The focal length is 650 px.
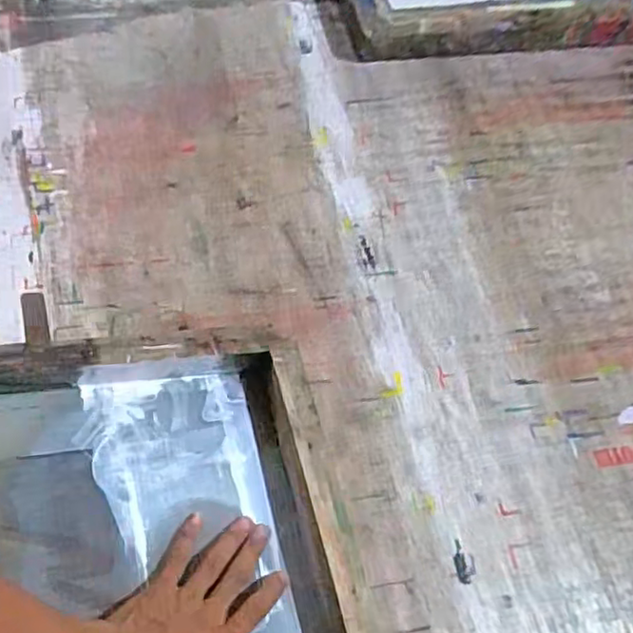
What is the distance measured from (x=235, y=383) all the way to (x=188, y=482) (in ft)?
0.364

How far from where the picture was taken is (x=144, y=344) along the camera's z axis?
60.1 centimetres

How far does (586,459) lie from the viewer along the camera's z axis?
2.274ft

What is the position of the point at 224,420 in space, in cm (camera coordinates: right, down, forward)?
(-9.2, 10.3, 63.0)

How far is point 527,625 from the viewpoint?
0.594 metres

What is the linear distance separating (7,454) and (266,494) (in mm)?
241

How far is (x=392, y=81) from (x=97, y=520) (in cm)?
68.8

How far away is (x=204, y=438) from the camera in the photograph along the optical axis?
612 millimetres

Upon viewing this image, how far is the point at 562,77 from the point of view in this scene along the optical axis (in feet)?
3.239

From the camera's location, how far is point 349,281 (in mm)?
756

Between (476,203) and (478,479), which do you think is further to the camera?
(476,203)

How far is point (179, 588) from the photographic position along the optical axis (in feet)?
1.699

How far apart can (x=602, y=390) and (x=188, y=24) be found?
702mm

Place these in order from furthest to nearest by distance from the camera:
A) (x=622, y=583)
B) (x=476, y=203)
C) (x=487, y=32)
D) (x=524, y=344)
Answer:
(x=487, y=32) → (x=476, y=203) → (x=524, y=344) → (x=622, y=583)

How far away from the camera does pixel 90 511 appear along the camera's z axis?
538 mm

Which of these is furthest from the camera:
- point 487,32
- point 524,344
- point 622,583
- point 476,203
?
point 487,32

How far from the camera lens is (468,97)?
0.934 meters

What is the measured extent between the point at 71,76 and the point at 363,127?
1.247 feet

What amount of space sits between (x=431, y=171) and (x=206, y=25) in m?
0.376

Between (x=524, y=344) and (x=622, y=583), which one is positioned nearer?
(x=622, y=583)

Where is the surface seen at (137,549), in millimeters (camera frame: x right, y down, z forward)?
(-157, 204, 536)

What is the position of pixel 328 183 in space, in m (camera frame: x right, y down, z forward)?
(0.008, -0.156, 0.824)

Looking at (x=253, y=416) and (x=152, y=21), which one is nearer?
(x=253, y=416)
